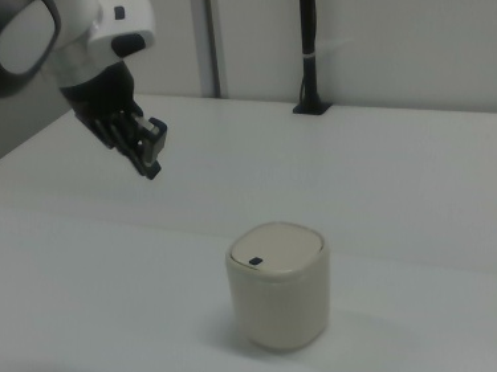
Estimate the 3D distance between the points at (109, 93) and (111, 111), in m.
0.023
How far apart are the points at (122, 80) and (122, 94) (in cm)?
1.5
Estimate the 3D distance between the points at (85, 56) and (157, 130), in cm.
12.0
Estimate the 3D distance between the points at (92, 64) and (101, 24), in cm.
3.9
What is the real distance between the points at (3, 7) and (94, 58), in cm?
12.7
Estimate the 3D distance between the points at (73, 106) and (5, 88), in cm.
14.7
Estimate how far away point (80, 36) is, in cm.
77.2
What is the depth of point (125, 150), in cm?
94.4
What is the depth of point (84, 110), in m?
0.849
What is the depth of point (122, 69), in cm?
84.1
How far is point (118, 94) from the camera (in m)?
0.843
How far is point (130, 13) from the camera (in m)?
0.796
